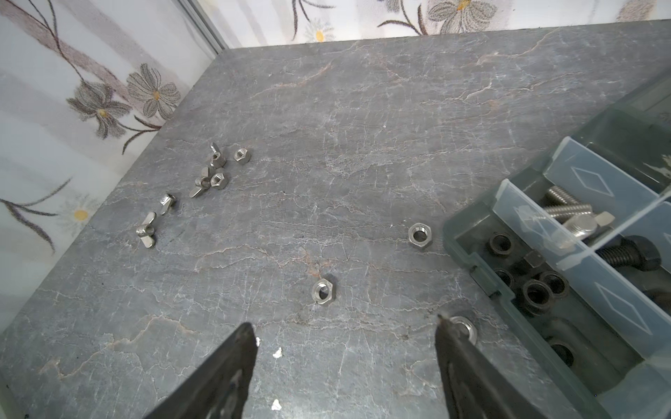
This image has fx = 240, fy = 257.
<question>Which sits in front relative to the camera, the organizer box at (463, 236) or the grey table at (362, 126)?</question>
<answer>The organizer box is closer.</answer>
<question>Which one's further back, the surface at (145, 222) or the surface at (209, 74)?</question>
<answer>The surface at (209, 74) is farther.</answer>
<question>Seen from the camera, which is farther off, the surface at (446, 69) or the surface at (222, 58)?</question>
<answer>The surface at (222, 58), I'd say.</answer>
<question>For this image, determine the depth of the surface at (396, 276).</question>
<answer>The depth is 251 mm.</answer>
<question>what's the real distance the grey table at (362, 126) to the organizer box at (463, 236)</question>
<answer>Around 203 mm, point to point.</answer>
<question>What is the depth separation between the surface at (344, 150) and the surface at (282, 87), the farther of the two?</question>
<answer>Something like 120 mm.</answer>
